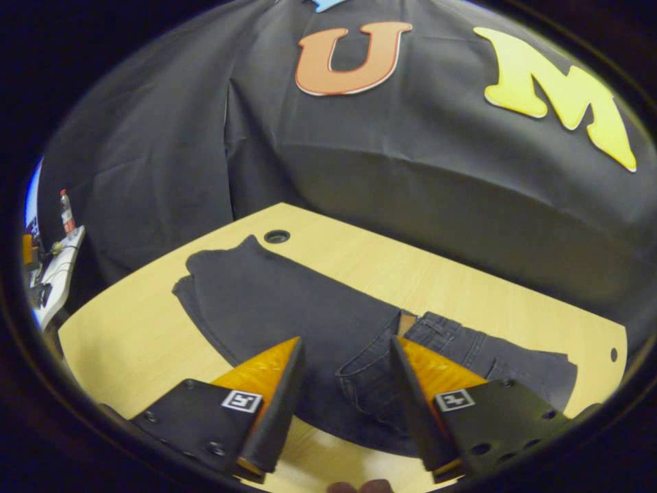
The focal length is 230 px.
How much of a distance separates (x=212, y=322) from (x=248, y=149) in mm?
669

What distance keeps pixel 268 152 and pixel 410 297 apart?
609mm

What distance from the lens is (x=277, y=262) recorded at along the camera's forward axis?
34.6 centimetres

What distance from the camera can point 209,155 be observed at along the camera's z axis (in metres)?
0.711

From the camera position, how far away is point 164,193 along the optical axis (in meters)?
0.682

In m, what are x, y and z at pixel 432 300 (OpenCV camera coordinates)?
(0.161, 0.097, 0.306)

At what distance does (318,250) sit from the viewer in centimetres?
42.3

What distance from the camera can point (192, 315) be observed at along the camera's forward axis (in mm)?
244

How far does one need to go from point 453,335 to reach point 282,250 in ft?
1.083

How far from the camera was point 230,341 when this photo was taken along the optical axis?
0.215 meters

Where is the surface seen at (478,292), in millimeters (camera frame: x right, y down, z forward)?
(269, 94, 320)

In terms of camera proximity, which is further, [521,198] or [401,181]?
[401,181]

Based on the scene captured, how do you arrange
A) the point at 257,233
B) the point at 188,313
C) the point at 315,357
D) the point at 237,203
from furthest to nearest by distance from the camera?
the point at 237,203 → the point at 257,233 → the point at 188,313 → the point at 315,357

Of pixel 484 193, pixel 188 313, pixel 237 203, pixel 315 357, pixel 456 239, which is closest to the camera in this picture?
pixel 315 357

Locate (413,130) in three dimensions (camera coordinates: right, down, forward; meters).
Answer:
(0.159, -0.259, 0.348)

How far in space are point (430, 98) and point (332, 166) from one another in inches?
11.41

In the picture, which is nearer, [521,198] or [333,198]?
[521,198]

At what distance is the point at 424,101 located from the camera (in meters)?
0.304

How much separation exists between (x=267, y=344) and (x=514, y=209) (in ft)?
1.501

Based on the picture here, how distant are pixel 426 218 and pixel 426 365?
381 mm

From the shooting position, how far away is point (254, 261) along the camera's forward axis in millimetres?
346

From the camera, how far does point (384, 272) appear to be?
37.2 cm

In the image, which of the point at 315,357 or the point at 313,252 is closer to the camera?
the point at 315,357
